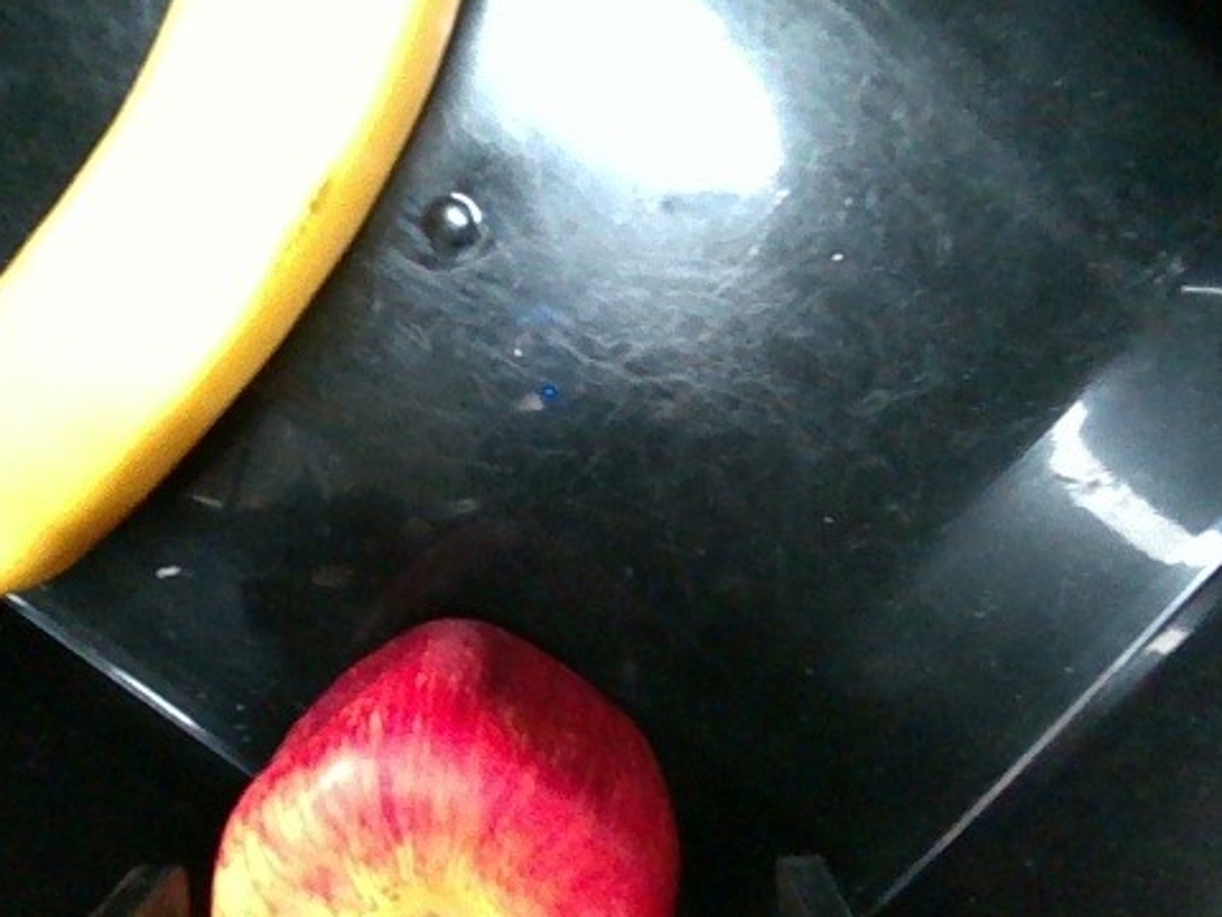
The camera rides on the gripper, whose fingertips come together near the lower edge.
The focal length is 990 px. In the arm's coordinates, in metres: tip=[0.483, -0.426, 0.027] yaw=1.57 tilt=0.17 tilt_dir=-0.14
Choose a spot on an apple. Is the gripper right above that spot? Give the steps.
Apple: at (446, 880)
Spot straight below the gripper: (490, 883)
Error right in the picture ≈ -0.003 m
Error up in the picture ≈ 0.020 m
Picture right, in the arm's axes = (cos(yaw), sin(yaw)) = (cos(1.57), sin(1.57)) = (0.001, 1.000)
Picture up, in the arm's axes = (-sin(yaw), cos(yaw)) = (-1.000, 0.001)
Move = error right × picture right + error up × picture up = -0.003 × (0.001, 1.000) + 0.020 × (-1.000, 0.001) = (-0.020, -0.003) m
Goal = tip + move = (0.483, -0.426) + (-0.020, -0.003) = (0.463, -0.429) m
Length of the move = √((-0.020)² + (-0.003)²) = 0.02022 m
Lined up (within 0.02 m)? 0.02022 ≥ 0.02, so no
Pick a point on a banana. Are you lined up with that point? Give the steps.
Banana: at (230, 182)
Spot straight below the gripper: (490, 883)
Error right in the picture ≈ -0.033 m
Error up in the picture ≈ 0.112 m
Picture right, in the arm's axes = (cos(yaw), sin(yaw)) = (cos(1.57), sin(1.57)) = (0.001, 1.000)
Picture up, in the arm's axes = (-sin(yaw), cos(yaw)) = (-1.000, 0.001)
Move = error right × picture right + error up × picture up = -0.033 × (0.001, 1.000) + 0.112 × (-1.000, 0.001) = (-0.112, -0.033) m
Goal = tip + move = (0.483, -0.426) + (-0.112, -0.033) = (0.371, -0.459) m
Length of the move = √((-0.112)² + (-0.033)²) = 0.117 m
Lined up (within 0.02 m)? 0.117 ≥ 0.02, so no
